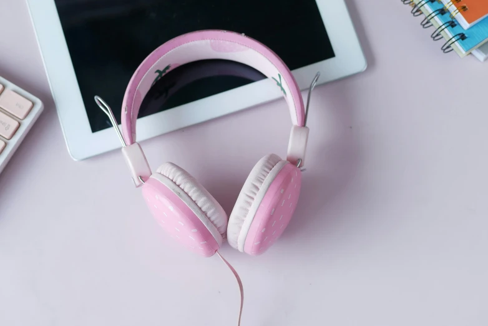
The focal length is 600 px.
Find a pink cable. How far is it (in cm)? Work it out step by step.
Position in the image: (238, 282)
Opposite edges: (219, 252), (239, 325)
Span in the image = √((239 - 219)² + (325 - 252)²) = 76 px
Real span ≈ 5.5 cm
Depth = focal length · real span / span in the image = 600 · 5.5 / 76 = 43.4 cm
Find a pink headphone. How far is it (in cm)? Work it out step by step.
Position in the image: (183, 188)
Opposite edges: (193, 33), (238, 278)
Span in the image = √((238 - 193)² + (278 - 33)²) = 249 px
Real span ≈ 17.1 cm
Depth = focal length · real span / span in the image = 600 · 17.1 / 249 = 41.2 cm
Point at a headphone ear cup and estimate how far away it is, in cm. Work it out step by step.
Position in the image: (264, 205)
Opposite edges: (242, 251), (286, 160)
Span in the image = √((286 - 242)² + (251 - 160)²) = 101 px
Real span ≈ 6.9 cm
Depth = focal length · real span / span in the image = 600 · 6.9 / 101 = 41.0 cm
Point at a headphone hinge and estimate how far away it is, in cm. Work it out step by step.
Position in the image: (136, 163)
Opposite edges: (130, 144), (143, 183)
Span in the image = √((143 - 130)² + (183 - 144)²) = 41 px
Real span ≈ 2.9 cm
Depth = focal length · real span / span in the image = 600 · 2.9 / 41 = 42.4 cm
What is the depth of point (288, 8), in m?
0.499
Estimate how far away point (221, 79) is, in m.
0.485
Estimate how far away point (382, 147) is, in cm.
48.2
